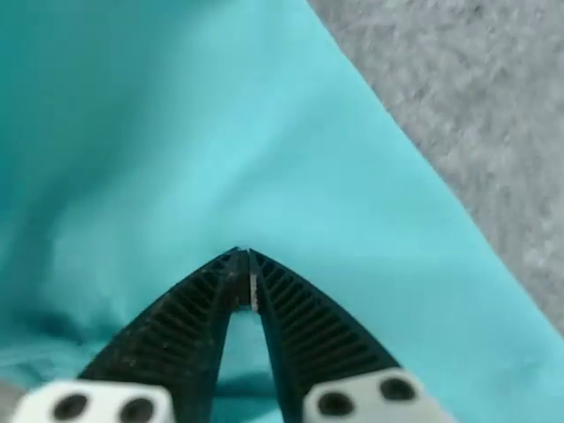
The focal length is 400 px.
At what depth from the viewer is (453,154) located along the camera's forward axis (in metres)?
0.127

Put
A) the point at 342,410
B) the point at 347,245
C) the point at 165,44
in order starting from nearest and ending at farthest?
the point at 342,410 < the point at 165,44 < the point at 347,245

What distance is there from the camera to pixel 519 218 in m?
0.135

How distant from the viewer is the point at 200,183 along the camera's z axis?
12.6 cm

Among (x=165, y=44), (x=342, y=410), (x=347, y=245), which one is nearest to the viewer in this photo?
(x=342, y=410)

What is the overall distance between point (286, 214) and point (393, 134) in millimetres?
41

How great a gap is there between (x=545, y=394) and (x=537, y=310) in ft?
0.122

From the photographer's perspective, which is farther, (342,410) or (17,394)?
(17,394)

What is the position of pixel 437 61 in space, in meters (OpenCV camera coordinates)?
(0.045, -0.044, 0.118)

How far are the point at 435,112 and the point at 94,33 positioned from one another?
0.326 ft

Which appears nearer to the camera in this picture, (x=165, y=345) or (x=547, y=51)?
(x=165, y=345)

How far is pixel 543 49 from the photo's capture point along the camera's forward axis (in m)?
0.119

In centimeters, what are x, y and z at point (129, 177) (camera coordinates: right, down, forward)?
(-4.7, -1.0, 12.4)

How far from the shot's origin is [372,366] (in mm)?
85

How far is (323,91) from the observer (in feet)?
0.391

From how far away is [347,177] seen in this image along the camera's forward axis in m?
0.128

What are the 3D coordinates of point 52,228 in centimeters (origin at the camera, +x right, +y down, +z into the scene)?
(-7.1, 0.5, 12.5)

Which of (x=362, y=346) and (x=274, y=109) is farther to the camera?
(x=274, y=109)

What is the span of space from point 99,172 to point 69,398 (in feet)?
0.228

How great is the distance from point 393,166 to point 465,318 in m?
0.062

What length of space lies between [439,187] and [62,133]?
0.379 ft

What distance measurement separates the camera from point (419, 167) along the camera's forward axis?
0.127 metres

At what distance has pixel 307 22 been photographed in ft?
0.369
